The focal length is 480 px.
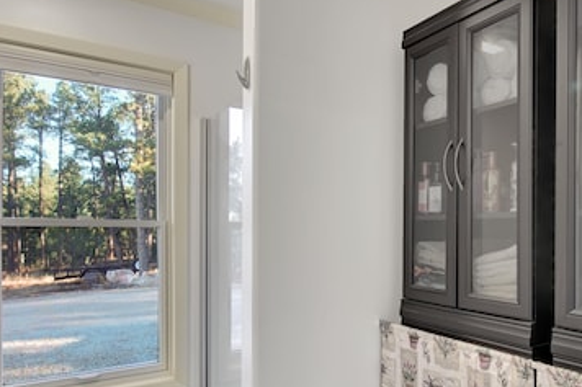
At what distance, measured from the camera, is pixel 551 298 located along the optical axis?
1.24 m

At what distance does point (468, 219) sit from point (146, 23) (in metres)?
1.88

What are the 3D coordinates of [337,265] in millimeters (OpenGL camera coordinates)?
(166, -252, -1654)

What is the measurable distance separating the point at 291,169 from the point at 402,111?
0.53 metres

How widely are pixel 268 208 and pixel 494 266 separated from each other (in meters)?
0.73

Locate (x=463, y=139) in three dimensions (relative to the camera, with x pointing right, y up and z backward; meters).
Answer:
(0.56, 0.18, -1.50)

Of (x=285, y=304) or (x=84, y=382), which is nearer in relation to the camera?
(x=285, y=304)

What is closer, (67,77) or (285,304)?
(285,304)

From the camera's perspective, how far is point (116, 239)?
254cm

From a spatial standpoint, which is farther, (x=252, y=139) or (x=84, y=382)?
(x=84, y=382)

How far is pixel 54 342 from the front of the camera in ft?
7.83

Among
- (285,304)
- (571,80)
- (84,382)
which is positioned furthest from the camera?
(84,382)

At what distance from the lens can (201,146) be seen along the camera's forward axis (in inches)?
101

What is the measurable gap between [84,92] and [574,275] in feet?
7.48

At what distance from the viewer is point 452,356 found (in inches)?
55.0

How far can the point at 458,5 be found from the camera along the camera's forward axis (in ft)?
5.09

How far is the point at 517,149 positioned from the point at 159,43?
74.5 inches

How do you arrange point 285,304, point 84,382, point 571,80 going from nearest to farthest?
point 571,80
point 285,304
point 84,382

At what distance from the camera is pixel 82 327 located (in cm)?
244

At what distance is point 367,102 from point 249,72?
0.43 metres

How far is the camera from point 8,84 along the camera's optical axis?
241 cm

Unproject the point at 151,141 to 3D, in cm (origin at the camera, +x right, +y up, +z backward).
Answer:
(-68, 25, -264)

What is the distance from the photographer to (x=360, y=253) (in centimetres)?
170
